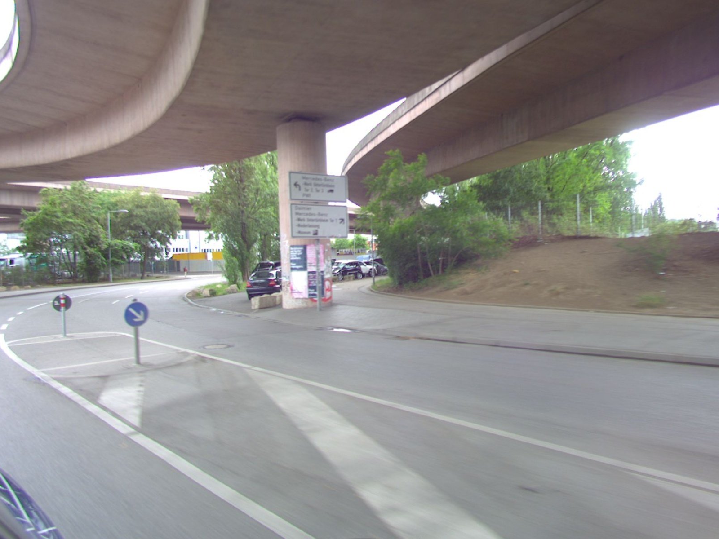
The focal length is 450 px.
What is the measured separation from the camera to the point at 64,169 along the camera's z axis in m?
29.0

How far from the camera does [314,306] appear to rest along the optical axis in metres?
17.1

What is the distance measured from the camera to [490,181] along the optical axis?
44158mm

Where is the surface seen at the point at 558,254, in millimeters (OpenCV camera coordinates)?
(8740, -645, 19578)

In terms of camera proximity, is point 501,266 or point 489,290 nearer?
point 489,290

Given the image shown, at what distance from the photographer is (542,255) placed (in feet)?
65.5

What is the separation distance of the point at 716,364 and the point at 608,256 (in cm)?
1156

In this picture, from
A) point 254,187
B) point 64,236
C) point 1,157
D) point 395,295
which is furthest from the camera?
point 64,236

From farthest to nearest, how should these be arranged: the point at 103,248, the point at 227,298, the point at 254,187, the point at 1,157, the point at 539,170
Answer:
the point at 103,248
the point at 254,187
the point at 539,170
the point at 1,157
the point at 227,298

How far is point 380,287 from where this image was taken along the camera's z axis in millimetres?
27618

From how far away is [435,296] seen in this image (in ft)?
61.2

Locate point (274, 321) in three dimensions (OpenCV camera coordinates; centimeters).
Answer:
(-275, 164, 1468)

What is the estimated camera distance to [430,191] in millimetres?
20507

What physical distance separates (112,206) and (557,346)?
223 feet

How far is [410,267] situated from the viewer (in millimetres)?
21801

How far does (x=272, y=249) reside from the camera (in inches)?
2194

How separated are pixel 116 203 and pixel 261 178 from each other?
3248cm

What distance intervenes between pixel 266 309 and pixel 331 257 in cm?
338

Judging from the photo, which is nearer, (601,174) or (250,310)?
(250,310)

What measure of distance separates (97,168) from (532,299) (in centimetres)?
2723

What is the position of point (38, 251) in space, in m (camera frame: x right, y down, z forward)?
(-33.03, -1.84, 46.73)

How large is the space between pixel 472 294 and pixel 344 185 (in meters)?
6.48

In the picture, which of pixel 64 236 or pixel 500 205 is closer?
pixel 500 205
